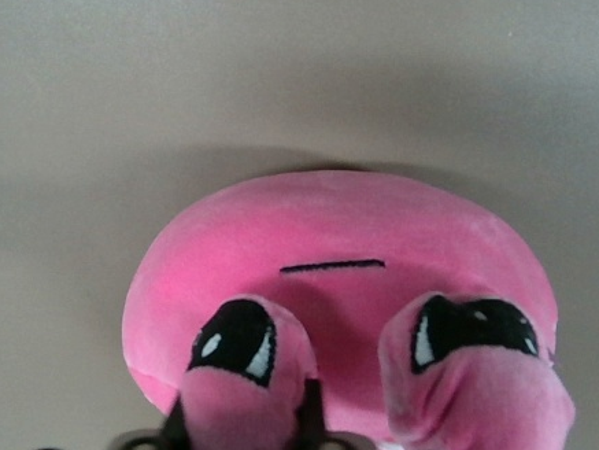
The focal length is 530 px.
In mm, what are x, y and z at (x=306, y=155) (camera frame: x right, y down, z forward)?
(3, -36, 279)

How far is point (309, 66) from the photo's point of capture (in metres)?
0.264

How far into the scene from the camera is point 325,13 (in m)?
0.256

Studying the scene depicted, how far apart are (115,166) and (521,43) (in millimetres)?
215

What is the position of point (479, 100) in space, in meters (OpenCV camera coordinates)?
(0.091, -0.063, 0.272)

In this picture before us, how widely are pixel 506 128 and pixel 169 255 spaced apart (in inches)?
7.28

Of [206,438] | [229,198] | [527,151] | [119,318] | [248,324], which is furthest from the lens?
[119,318]

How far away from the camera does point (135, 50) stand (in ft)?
0.847

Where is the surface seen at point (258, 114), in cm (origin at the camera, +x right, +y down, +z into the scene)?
(-2.1, -5.6, 27.1)

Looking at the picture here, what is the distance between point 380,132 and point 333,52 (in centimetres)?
4.7

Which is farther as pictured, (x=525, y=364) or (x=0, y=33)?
(x=0, y=33)

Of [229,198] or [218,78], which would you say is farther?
[218,78]

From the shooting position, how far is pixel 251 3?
0.253 metres

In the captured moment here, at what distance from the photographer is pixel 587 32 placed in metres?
0.262

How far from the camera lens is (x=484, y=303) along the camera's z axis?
0.481 ft

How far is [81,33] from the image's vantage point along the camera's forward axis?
0.836 ft

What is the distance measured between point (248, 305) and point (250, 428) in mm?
40

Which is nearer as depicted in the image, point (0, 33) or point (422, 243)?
point (422, 243)

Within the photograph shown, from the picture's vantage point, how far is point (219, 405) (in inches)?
5.02

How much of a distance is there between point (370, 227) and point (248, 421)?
78 millimetres

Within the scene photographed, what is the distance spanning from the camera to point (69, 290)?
0.302 metres

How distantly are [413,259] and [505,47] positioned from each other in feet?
0.496

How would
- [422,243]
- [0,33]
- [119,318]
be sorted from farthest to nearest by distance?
[119,318] > [0,33] > [422,243]
